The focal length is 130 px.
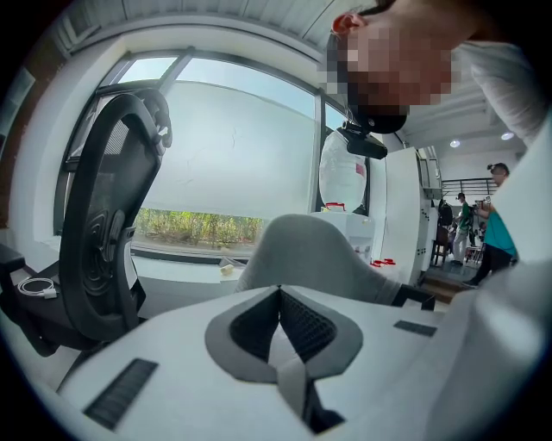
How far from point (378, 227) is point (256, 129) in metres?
1.76

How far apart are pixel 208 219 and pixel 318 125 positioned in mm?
1482

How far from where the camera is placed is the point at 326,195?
2.209 ft

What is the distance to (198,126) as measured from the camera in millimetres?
848

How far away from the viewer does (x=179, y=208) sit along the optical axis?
0.85m

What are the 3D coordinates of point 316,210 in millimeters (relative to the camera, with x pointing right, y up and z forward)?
(399, 103, 1242)

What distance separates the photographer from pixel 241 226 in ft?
3.48

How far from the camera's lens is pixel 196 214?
3.011ft

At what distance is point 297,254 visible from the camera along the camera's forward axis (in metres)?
0.32

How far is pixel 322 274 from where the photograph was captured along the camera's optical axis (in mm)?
334

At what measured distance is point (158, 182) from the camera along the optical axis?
0.77 metres

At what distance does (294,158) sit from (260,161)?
356 mm

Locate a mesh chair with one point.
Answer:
[108, 223]

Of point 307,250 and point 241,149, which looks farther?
point 241,149

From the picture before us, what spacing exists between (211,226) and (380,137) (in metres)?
2.38

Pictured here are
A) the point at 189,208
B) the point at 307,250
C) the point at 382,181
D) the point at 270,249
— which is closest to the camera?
the point at 270,249

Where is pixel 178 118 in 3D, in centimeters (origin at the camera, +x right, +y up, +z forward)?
(-82.2, 87.0, 77.0)

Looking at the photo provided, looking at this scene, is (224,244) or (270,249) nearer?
(270,249)
